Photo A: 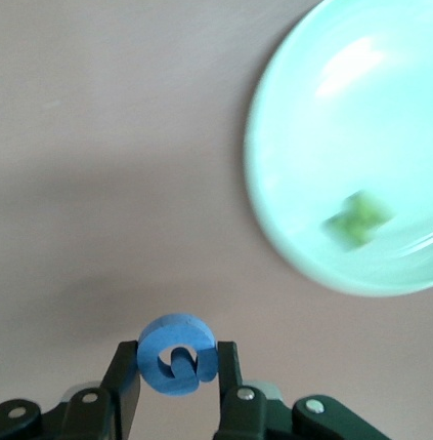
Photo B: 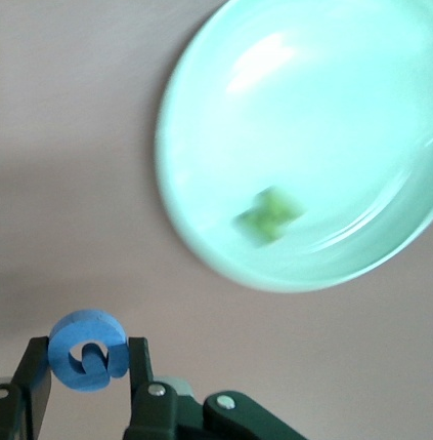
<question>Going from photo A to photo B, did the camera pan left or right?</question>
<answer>right</answer>
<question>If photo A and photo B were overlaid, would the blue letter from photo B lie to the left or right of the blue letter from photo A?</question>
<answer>left</answer>
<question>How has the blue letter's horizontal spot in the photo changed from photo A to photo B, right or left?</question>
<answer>left</answer>
